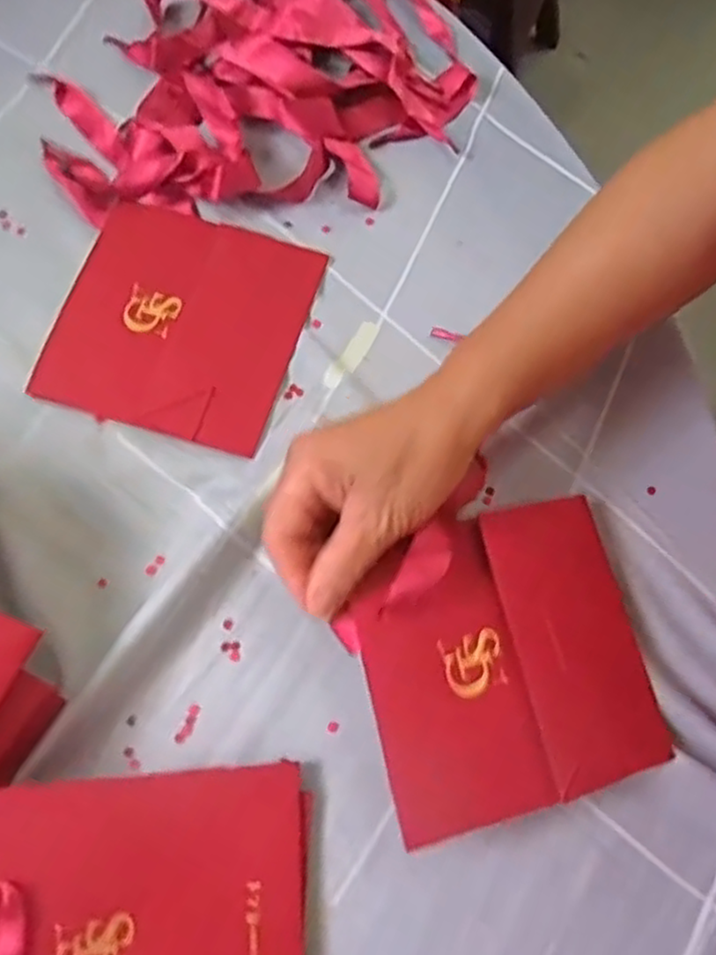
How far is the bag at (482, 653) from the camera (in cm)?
34.3
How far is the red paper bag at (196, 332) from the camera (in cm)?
42.2
